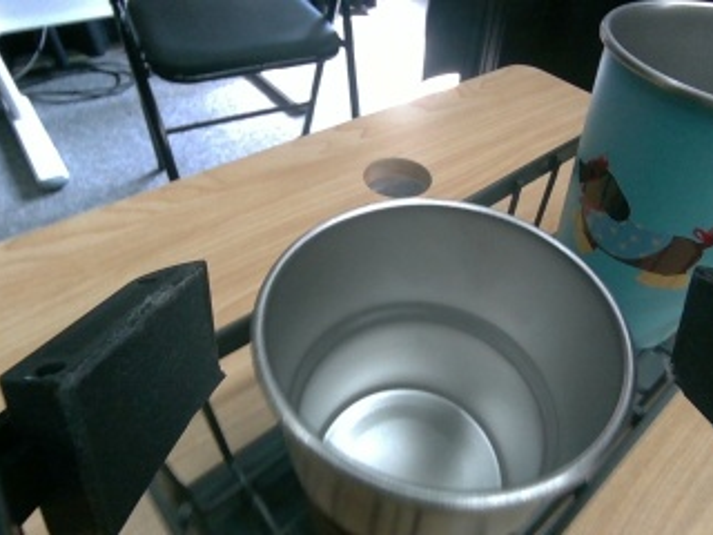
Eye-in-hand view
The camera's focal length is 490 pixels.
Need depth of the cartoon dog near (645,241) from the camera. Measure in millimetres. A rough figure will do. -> 150 millimeters.
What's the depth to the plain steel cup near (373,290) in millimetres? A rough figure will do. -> The depth is 140 millimeters.
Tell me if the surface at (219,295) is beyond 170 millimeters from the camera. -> yep
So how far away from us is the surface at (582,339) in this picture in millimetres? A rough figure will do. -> The surface at (582,339) sits about 115 millimeters away.
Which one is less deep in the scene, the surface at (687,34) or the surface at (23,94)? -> The surface at (687,34) is nearer the lens.
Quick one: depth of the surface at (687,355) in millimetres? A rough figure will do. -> It's 81 millimeters away.
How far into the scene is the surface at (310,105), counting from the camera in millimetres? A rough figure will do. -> Depth: 1390 millimeters.
